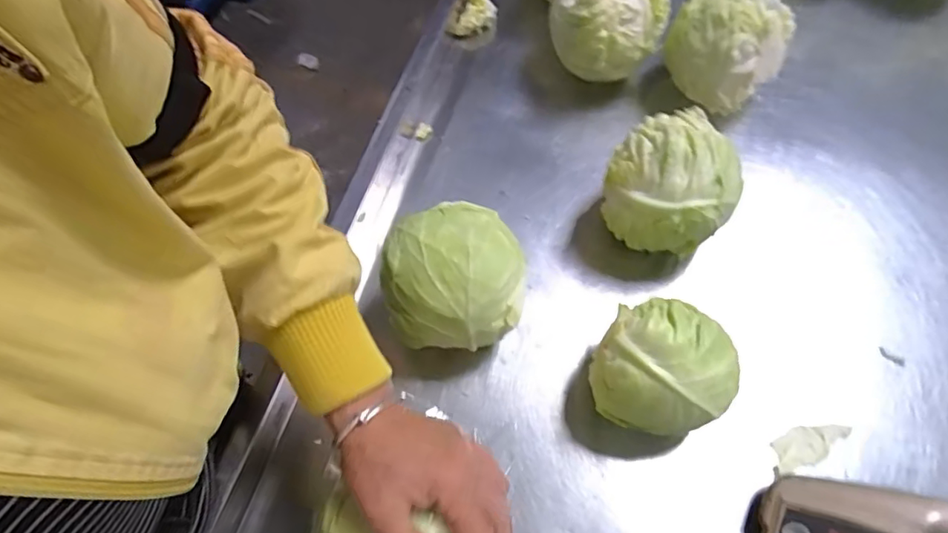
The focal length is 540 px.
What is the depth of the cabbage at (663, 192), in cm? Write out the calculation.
Opposite edges: (679, 110), (679, 259)
Real size: about 13.8 cm
Size in the image = 259 - 110 = 149 px
Depth = focal length * real size / size in the image = 540 * 13.8 / 149 = 50.0 cm
